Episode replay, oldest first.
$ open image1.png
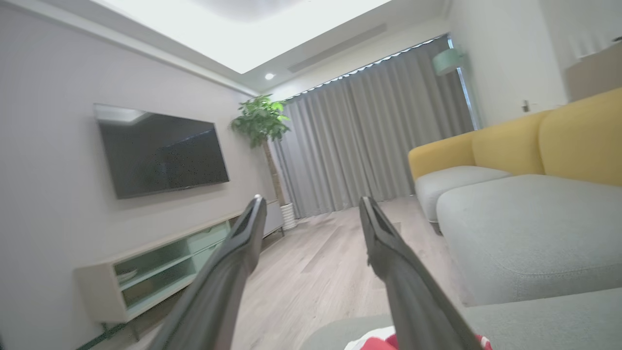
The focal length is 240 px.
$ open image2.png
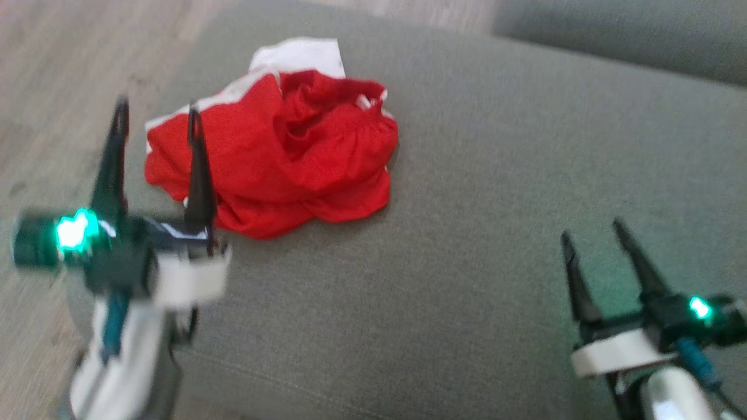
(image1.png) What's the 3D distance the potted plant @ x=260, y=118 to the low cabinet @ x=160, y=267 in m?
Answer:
2.16 m
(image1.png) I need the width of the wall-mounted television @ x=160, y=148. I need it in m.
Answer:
0.73 m
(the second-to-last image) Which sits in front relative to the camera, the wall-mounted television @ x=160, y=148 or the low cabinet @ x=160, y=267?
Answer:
the low cabinet
